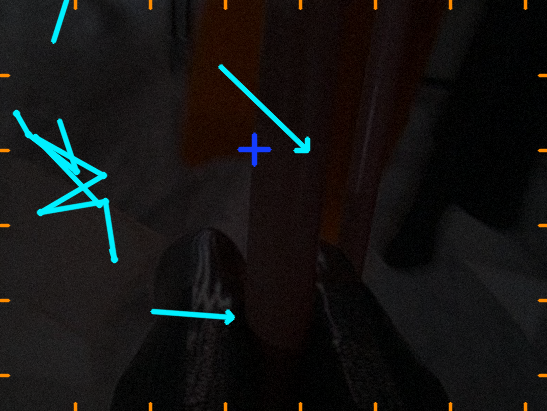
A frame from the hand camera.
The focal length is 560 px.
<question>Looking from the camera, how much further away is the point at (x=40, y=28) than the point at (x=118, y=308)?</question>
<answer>Roughly 33.0 centimeters.</answer>
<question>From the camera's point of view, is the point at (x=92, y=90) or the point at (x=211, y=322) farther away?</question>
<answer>It would be the point at (x=92, y=90).</answer>
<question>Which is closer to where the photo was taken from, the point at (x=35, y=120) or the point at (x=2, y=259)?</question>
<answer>Looks like the point at (x=2, y=259).</answer>
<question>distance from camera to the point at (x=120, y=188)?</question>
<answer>It's 93.8 centimeters away.</answer>
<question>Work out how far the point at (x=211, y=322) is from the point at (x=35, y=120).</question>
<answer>approx 105.6 centimeters</answer>
